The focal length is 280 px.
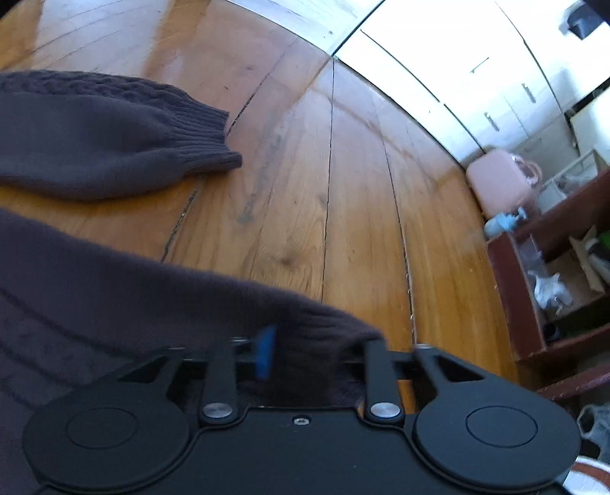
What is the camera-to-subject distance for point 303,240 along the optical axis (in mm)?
317

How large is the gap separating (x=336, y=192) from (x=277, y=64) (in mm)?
370

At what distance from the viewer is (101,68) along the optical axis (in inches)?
9.82

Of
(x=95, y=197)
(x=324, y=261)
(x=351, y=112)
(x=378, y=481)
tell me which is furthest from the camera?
(x=351, y=112)

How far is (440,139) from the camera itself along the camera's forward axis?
97.9 centimetres

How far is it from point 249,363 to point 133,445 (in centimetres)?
4.9

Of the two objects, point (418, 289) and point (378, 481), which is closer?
point (378, 481)

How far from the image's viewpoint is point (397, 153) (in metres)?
0.621

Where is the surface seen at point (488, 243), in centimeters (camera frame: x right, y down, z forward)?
(56.9, -6.3, 71.4)

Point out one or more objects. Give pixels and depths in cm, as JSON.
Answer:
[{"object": "ribbed-cuff sleeve", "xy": [198, 141], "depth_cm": 26.4}, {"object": "glossy wooden plank floor", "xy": [343, 190], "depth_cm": 40.8}]

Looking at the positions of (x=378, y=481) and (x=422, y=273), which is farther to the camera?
(x=422, y=273)

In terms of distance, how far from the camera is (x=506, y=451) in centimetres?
3.6

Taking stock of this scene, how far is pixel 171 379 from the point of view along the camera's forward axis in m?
0.069

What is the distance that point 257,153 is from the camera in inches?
13.26

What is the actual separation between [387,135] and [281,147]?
402 mm

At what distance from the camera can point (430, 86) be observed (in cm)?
80.9

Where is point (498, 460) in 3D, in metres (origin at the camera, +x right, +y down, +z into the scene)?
(0.038, 0.038, 0.034)

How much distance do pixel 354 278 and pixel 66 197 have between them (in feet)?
1.038
